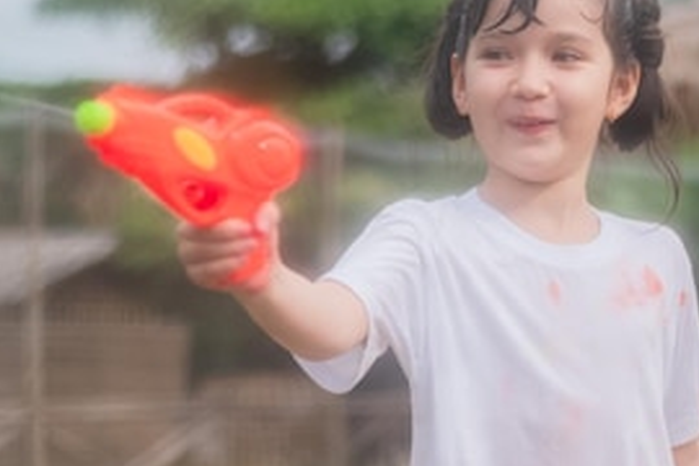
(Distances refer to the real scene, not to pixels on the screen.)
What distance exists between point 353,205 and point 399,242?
1070 cm

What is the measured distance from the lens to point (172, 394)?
11.6 metres

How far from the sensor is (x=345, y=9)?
17.4m

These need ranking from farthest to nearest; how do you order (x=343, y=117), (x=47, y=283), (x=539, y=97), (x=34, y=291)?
(x=343, y=117) → (x=47, y=283) → (x=34, y=291) → (x=539, y=97)

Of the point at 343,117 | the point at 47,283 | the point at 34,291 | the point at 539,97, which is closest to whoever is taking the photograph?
the point at 539,97

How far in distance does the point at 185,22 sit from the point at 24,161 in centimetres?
450

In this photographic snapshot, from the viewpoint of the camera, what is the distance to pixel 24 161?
558 inches

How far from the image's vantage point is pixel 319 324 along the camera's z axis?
1.59 metres

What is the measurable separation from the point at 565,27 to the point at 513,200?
18 centimetres

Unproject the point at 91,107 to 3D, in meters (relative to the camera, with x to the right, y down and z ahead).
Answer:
(-0.19, -0.09, 1.39)

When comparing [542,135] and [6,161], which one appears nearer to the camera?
[542,135]

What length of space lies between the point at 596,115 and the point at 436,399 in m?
0.34

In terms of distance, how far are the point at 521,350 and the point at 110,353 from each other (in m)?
9.60

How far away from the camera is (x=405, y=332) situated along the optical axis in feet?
5.73

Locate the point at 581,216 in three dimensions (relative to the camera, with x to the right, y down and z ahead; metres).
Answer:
(0.23, -0.02, 1.86)

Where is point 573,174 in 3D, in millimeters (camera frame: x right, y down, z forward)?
(225, -58, 1853)

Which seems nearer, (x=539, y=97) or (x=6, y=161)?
(x=539, y=97)

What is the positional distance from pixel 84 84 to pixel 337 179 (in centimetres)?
505

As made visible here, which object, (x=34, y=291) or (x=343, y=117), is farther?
(x=343, y=117)

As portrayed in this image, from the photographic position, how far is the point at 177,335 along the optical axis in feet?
38.1

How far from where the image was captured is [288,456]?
37.8 ft

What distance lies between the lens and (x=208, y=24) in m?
18.4

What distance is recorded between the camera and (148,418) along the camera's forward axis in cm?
1121
